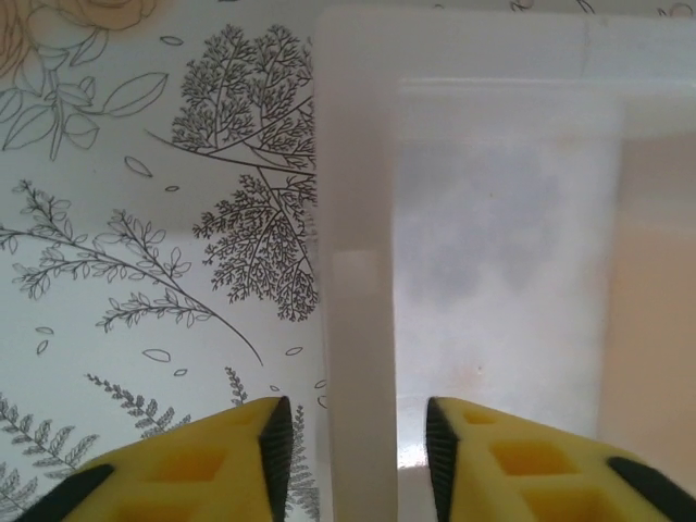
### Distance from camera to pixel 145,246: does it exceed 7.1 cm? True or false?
True.

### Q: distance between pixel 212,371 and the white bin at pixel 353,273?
5.7 cm.

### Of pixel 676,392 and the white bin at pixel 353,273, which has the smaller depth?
The white bin at pixel 353,273.

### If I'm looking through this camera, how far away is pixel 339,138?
13.1 cm.

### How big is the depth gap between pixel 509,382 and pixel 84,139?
3.5 cm.

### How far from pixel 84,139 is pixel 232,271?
5.7 cm.

